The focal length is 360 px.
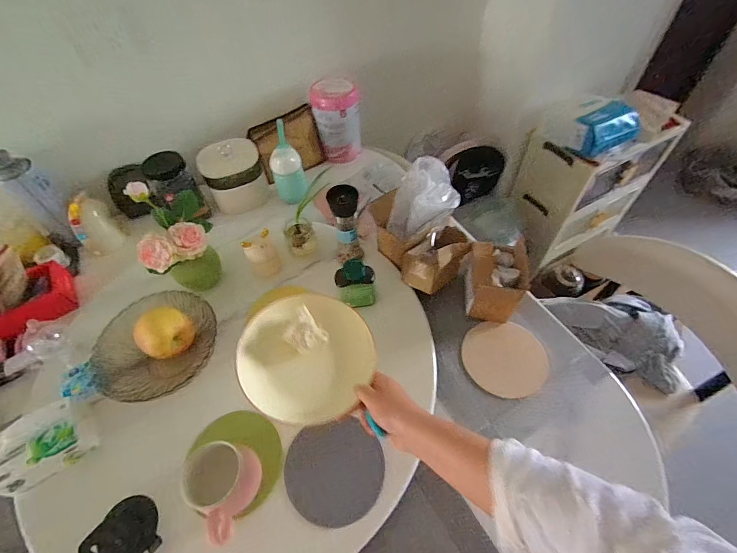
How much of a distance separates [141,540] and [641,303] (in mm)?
1281

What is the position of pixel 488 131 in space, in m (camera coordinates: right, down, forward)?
(0.444, -0.538, 1.328)

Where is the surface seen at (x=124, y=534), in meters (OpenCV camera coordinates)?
(-0.338, 0.357, 0.494)

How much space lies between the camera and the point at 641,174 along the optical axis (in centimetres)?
143.7

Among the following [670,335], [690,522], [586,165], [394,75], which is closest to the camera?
[690,522]

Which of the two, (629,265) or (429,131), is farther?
(429,131)

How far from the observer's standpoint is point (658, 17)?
3.785ft

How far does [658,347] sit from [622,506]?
922 mm

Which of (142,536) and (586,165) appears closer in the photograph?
(142,536)

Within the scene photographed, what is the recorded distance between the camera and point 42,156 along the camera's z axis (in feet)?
2.711

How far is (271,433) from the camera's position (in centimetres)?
58.6

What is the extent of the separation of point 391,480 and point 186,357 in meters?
0.450

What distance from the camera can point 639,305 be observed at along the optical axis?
1.047 metres

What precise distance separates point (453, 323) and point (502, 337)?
99mm

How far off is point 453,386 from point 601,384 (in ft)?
0.883

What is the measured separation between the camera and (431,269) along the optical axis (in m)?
0.705

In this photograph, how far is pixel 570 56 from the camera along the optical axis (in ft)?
3.688

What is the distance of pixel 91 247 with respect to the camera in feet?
2.873

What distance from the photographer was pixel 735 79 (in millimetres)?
1797

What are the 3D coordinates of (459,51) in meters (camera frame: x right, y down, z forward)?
(0.312, -0.767, 1.219)

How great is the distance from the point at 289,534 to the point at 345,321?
32.1 centimetres

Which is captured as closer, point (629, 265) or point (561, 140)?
point (629, 265)

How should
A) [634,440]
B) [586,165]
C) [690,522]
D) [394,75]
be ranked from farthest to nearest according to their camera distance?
1. [394,75]
2. [586,165]
3. [634,440]
4. [690,522]
